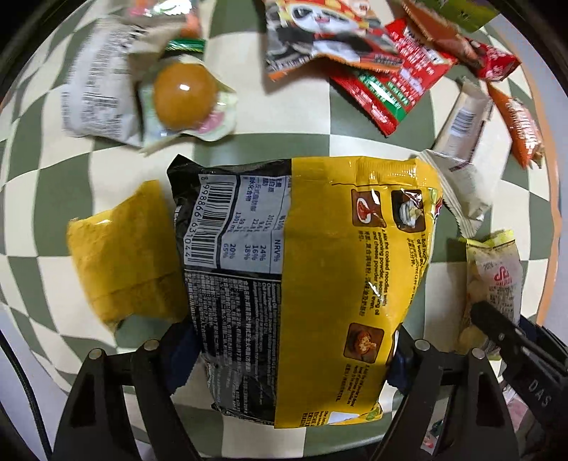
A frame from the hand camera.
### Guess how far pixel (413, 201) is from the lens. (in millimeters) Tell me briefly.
Approximately 80 millimeters.

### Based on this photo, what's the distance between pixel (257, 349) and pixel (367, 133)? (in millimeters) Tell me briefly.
Somewhere around 129 millimeters.

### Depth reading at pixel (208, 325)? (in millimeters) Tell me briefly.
Depth: 77 millimeters.

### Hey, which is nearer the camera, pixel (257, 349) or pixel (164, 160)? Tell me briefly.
Pixel (257, 349), it seems.

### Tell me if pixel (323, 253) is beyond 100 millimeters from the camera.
No.

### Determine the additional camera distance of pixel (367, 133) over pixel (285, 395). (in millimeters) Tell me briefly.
I'd say 42 millimeters.

